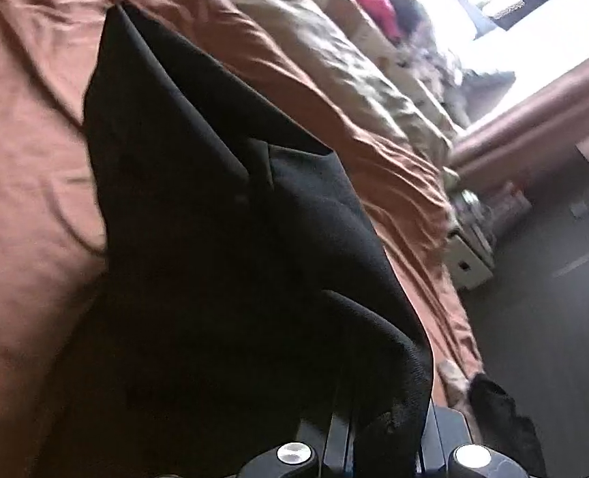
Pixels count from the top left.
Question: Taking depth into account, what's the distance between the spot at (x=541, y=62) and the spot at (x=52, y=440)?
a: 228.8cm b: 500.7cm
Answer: a

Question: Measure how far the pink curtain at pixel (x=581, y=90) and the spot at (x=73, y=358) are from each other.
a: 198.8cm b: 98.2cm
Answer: a

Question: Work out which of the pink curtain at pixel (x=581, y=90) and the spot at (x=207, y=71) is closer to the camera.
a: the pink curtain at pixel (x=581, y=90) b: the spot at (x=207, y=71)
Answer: b

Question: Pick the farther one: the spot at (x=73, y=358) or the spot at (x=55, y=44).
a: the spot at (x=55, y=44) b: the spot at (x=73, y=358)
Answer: a

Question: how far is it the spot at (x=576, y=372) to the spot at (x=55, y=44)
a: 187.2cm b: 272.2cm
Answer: a

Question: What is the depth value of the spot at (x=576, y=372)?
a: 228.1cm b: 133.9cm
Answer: b

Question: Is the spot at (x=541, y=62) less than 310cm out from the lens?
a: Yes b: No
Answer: a

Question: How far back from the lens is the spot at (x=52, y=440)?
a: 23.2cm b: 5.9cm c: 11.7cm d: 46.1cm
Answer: a

